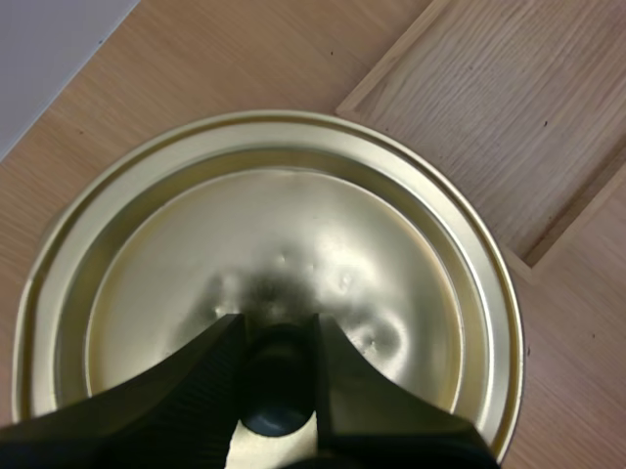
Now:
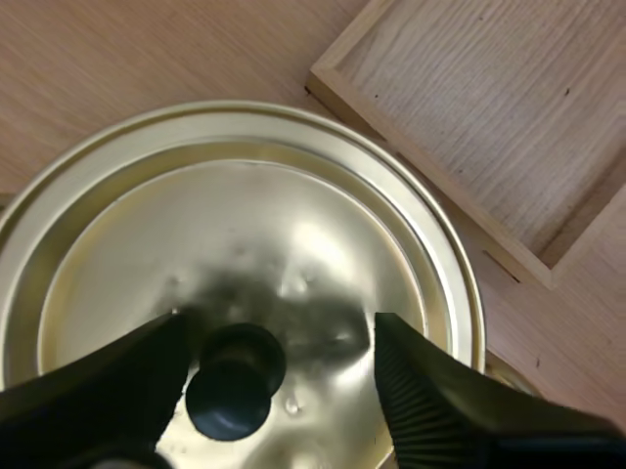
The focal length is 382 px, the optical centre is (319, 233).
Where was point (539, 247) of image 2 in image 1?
[524, 251]
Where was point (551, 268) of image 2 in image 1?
[531, 267]
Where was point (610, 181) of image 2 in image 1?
[585, 196]
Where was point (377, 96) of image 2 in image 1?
[387, 129]
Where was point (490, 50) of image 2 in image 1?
[479, 92]
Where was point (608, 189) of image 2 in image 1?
[582, 202]
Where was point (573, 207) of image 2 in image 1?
[554, 218]
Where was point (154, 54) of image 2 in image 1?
[218, 100]
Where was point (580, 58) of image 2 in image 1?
[556, 96]
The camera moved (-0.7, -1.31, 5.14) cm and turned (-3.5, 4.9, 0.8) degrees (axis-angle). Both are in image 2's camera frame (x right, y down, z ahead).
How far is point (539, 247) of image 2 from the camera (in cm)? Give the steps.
Same point in image 1: (524, 251)
Lens distortion: small
Corrected for the turn = (524, 251) rotated by (3.5, -4.9, -0.8) degrees = (484, 225)
Shift in x = 484 - 539 = -55 px
Pixels from centre = 484 - 319 = 165 px
Depth = (focal length * move right - pixels from centre * move ahead) / shift = (382 * (-0.7) - 165 * 5.14) / (-55) = (-267.4 - 848.1) / (-55) = -1115.5 / (-55) = 20.3 cm
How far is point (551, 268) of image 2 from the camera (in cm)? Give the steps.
Same point in image 1: (531, 267)
Lens distortion: small
Corrected for the turn = (531, 267) rotated by (3.5, -4.9, -0.8) degrees = (490, 240)
Shift in x = 490 - 551 = -61 px
Pixels from centre = 490 - 319 = 171 px
Depth = (focal length * move right - pixels from centre * move ahead) / shift = (382 * (-0.7) - 171 * 5.14) / (-61) = (-267.4 - 878.94) / (-61) = -1146.34 / (-61) = 18.8 cm
